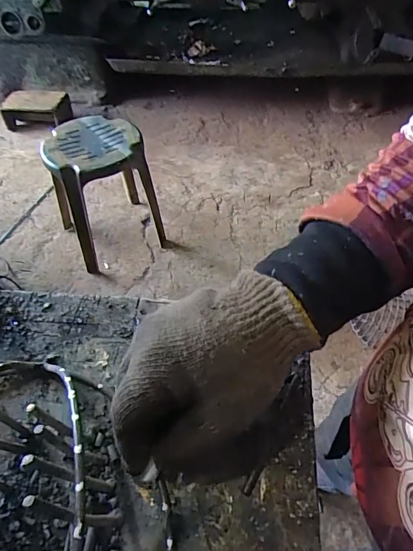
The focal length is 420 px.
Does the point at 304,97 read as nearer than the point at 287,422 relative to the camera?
No

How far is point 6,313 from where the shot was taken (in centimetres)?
36.0

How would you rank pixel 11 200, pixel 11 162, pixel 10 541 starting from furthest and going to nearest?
1. pixel 11 162
2. pixel 11 200
3. pixel 10 541

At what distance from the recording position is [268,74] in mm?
2041

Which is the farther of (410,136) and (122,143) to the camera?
(122,143)

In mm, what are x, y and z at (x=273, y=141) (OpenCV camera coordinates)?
(330, -662, 2066)

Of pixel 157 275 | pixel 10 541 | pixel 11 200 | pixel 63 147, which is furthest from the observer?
pixel 11 200

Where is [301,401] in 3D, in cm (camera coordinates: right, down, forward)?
(6.7, 8.9, 29.6)

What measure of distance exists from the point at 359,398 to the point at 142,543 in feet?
0.554

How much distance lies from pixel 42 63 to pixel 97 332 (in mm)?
2281

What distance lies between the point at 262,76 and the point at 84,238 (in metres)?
1.234

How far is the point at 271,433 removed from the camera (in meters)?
0.283

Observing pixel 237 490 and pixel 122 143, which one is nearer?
pixel 237 490

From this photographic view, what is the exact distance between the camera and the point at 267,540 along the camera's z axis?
247mm

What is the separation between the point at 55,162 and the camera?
127.0 centimetres

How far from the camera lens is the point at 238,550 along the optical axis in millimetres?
246

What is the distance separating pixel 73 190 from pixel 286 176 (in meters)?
0.989

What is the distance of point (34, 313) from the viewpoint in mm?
359

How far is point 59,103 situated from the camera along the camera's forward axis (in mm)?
2050

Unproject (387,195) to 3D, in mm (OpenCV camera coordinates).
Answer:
(112, -49, 258)

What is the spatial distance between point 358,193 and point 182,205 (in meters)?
1.524

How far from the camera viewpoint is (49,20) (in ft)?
6.229

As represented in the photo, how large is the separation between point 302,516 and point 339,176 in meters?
1.812
